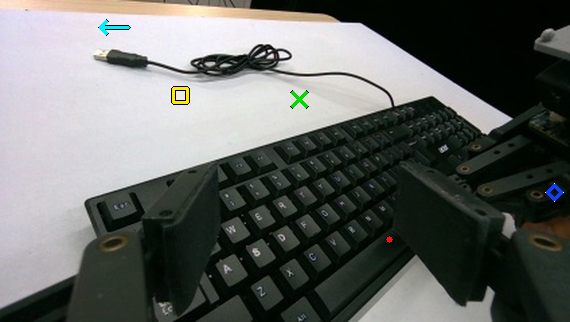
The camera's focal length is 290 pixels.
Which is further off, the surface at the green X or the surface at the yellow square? Seen from the camera, of the surface at the green X and the surface at the yellow square the further one is the surface at the green X.
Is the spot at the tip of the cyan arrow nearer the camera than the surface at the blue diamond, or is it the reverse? Comparing the spot at the tip of the cyan arrow with the surface at the blue diamond, the nearer to the camera is the surface at the blue diamond.
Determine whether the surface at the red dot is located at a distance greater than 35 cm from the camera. no
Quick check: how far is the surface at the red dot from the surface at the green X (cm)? The surface at the green X lies at a distance from the surface at the red dot of about 19.0 cm.
